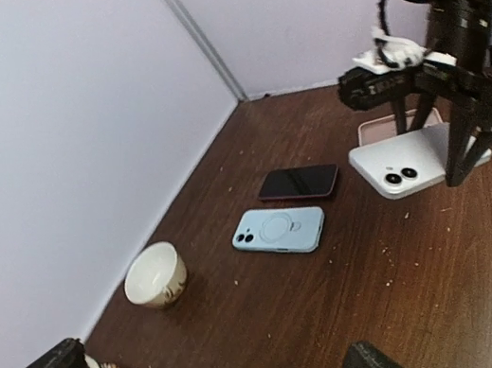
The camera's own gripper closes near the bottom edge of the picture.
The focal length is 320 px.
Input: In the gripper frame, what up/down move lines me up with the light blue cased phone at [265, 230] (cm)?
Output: Down: 17.0 cm.
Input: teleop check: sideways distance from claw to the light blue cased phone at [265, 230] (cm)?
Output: Right: 8.1 cm.
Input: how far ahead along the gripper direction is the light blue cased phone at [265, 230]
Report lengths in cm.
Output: 37.9 cm.
